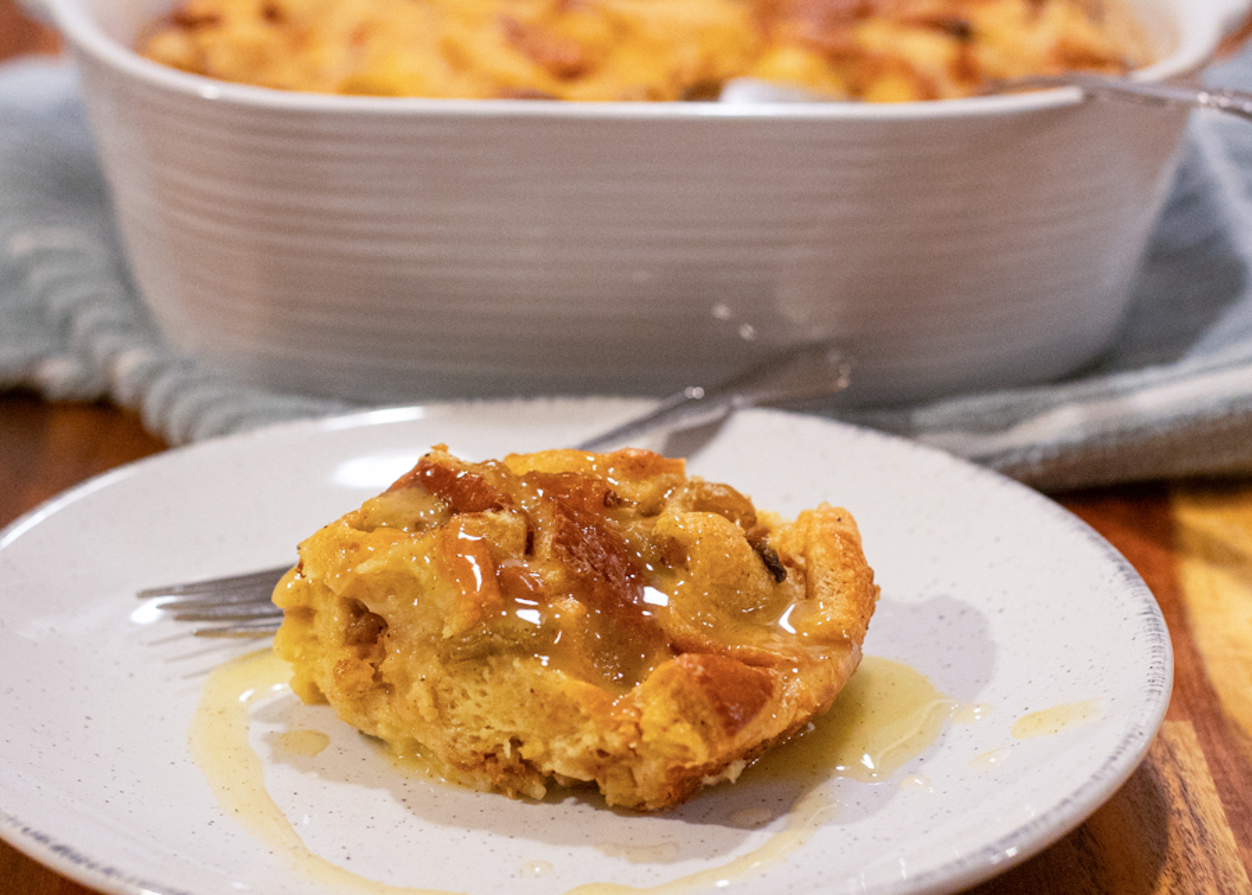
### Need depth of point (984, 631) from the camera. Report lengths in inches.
14.9

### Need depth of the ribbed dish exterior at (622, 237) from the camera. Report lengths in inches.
18.4

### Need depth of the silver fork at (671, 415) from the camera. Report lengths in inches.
17.7

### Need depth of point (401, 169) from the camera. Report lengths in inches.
18.1

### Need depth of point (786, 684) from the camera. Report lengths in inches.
13.5

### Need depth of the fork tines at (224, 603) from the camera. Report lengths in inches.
15.5

